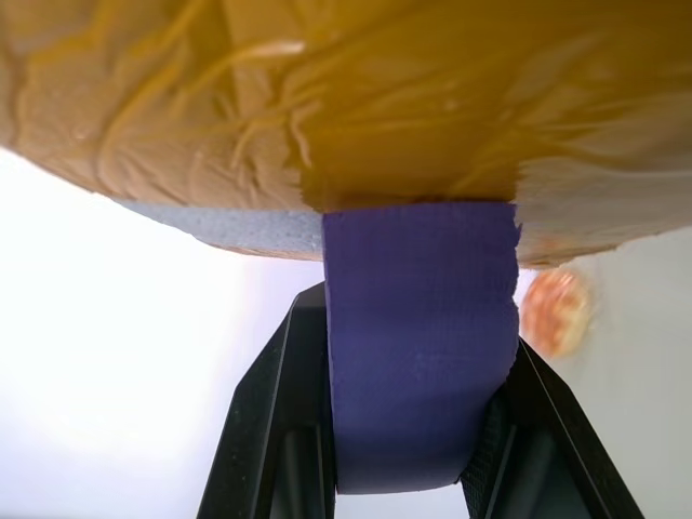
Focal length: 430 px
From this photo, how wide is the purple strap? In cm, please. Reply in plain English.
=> roughly 2.7 cm
